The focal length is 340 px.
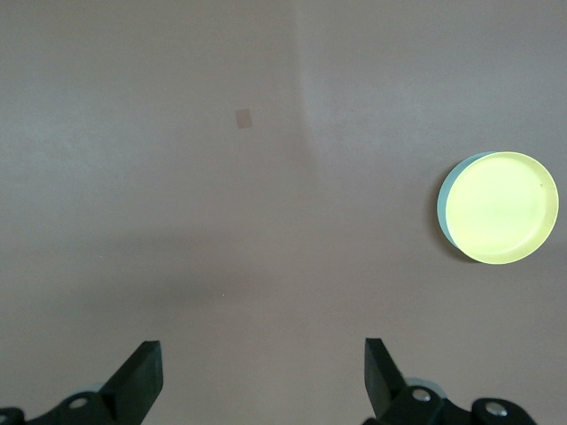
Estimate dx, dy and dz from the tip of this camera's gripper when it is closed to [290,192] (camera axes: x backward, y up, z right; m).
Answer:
(-0.416, 0.102, 0.017)

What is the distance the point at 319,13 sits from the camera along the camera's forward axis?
0.542 m

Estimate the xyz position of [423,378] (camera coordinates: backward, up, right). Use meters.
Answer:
(-0.630, -0.300, 0.254)

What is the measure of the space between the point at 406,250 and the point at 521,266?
210 millimetres

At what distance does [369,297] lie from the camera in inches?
23.93

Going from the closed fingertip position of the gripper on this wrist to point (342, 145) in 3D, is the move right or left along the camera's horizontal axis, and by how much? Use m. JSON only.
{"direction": "right", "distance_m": 0.104}

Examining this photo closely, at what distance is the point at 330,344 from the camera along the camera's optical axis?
0.619 m

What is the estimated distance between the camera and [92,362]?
61.9 centimetres

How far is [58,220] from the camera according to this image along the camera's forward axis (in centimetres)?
58.3

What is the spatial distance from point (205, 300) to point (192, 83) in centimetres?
36.8

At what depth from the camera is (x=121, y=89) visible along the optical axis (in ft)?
1.821

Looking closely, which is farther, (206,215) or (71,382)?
(71,382)

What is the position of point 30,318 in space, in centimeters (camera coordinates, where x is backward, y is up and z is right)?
(-60.7, -18.2, -45.6)

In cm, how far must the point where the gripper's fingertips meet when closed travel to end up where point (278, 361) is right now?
50.1

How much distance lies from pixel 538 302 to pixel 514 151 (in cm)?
27.5

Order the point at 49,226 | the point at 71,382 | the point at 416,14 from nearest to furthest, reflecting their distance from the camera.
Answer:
the point at 416,14
the point at 49,226
the point at 71,382

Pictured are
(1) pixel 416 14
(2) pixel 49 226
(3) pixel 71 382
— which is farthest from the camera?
(3) pixel 71 382

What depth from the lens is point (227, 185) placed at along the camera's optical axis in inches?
22.76

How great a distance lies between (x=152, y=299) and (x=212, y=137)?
30.2cm

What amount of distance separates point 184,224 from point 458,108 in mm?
498

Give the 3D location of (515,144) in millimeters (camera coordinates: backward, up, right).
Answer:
(-574, 121, 386)

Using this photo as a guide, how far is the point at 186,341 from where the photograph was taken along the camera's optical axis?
61.5 centimetres

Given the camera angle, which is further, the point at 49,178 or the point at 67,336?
the point at 67,336

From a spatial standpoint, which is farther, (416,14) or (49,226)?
(49,226)

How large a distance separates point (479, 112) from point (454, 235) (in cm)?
20.8

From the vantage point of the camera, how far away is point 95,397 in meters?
0.107

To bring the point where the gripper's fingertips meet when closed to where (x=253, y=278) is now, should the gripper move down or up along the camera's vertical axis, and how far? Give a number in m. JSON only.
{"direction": "down", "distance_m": 0.046}
